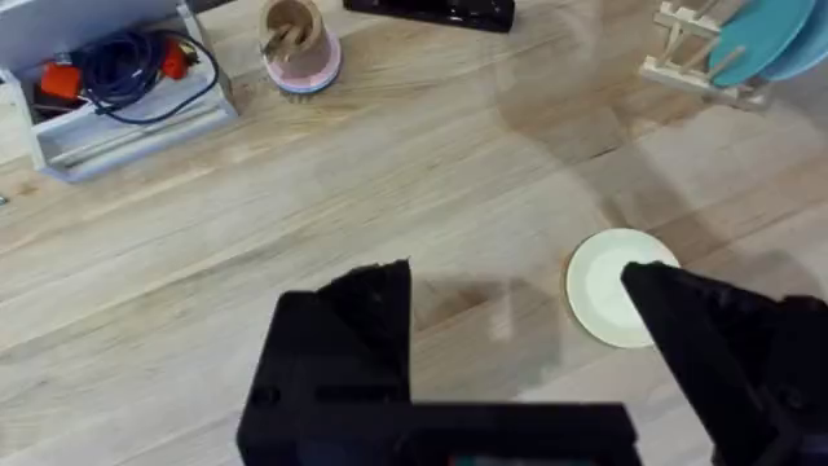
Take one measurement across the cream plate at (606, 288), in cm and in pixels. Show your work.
Real size ~ 11.3 cm
Edges: (599, 339), (635, 229)
Apparent size = sqrt((635 - 599)**2 + (339 - 229)**2) = 116 px
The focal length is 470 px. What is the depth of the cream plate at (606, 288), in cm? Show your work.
Distance from the camera = focal length * real size / apparent size = 470 * 11.3 / 116 = 45.8 cm
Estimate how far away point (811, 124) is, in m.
0.496
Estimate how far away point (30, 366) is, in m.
0.443
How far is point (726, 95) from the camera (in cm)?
48.7
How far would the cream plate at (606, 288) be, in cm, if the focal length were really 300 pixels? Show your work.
Distance from the camera = focal length * real size / apparent size = 300 * 11.3 / 116 = 29.2 cm
